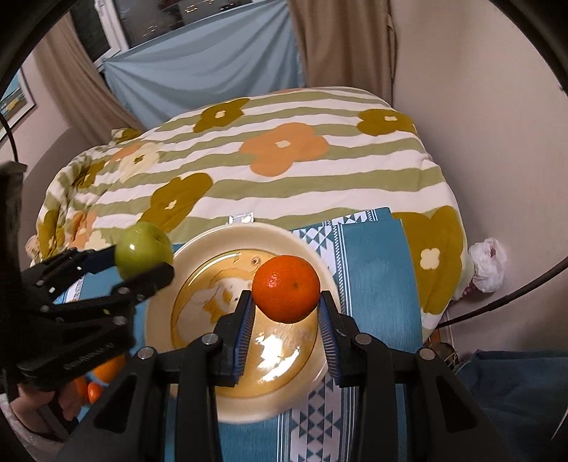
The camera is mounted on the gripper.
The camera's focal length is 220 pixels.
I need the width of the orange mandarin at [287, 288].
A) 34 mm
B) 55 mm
A
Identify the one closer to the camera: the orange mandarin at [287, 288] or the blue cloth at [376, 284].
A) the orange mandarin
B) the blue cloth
A
